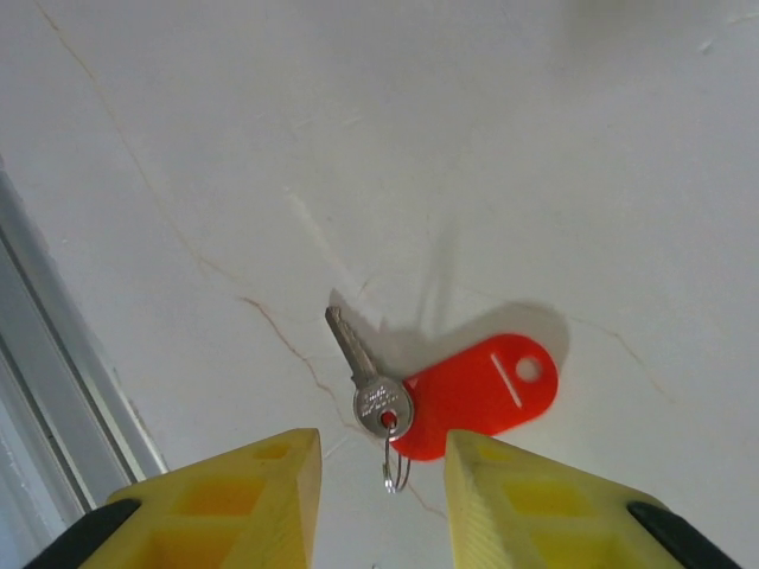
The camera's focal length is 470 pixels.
### Would the red tag need to move right or left in this photo to end up aligned with the gripper?
1. right
2. left
2

### The metal key is the target. Which way does the red tag have to move in the image to reach it, right or left?
1. left
2. right
1

